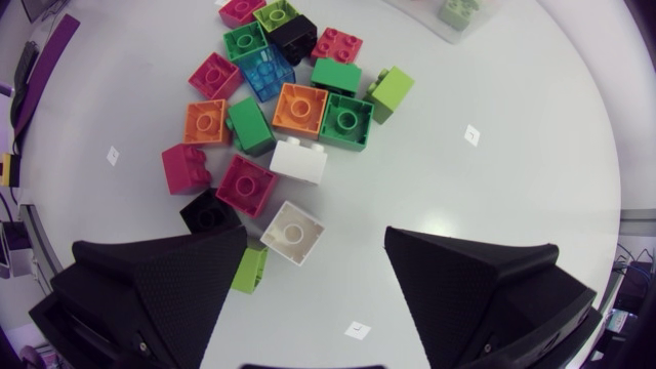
What's the depth of the off-white square brick at (292, 231) in this frame, in cm? Roughly is fine. Just the number.

15

how far away is the off-white square brick at (292, 231) from the lime brick at (249, 269)
In cm, please. Roughly is fine. Just the number.

4

From this vantage point, how far off is the spot at pixel (310, 34), in cm? Roughly is fine. Just the number.

15

